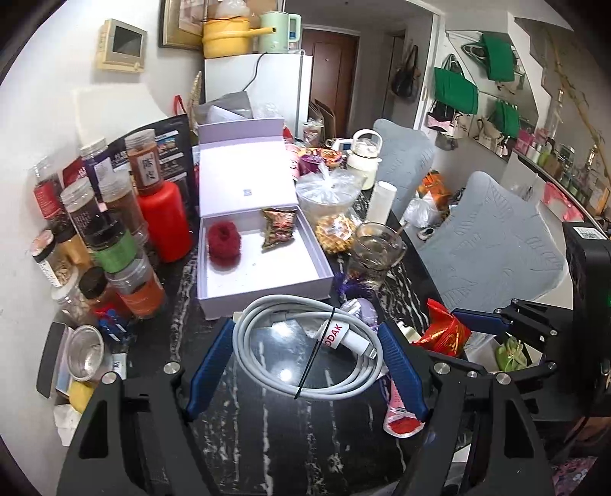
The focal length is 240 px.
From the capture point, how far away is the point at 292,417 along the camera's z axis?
0.879 ft

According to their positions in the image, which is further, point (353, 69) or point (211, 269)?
point (353, 69)

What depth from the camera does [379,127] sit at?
899 mm

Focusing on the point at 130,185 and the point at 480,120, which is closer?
the point at 130,185

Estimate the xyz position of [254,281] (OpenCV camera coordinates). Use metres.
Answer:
(-0.094, 0.044, 0.433)

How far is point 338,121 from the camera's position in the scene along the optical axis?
3.586 meters

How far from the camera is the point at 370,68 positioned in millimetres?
2504

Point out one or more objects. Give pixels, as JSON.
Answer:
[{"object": "springy coiled white charging cable", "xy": [306, 353]}]

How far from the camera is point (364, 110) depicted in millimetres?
3009

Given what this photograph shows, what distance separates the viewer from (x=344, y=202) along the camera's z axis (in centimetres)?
49.9

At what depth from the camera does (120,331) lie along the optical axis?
11.73 inches

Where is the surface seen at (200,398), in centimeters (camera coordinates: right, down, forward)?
(-3.7, 5.1, 6.7)

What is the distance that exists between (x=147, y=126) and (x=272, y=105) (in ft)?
1.726

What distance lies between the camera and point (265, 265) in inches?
18.22

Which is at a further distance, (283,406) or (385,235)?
(385,235)

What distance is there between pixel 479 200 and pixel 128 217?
87.2cm

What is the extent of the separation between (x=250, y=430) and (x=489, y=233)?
0.734 metres

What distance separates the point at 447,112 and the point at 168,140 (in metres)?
2.080
